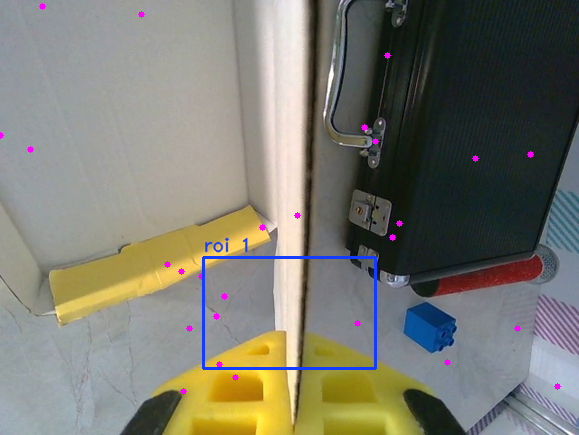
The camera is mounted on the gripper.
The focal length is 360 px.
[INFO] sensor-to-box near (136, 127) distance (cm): 20.1
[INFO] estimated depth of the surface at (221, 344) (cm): 27.7
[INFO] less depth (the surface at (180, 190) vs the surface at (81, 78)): surface at (81, 78)
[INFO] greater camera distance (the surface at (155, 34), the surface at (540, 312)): surface at (540, 312)
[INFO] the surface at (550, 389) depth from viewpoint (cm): 60.4
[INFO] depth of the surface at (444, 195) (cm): 25.2
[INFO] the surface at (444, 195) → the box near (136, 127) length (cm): 20.7
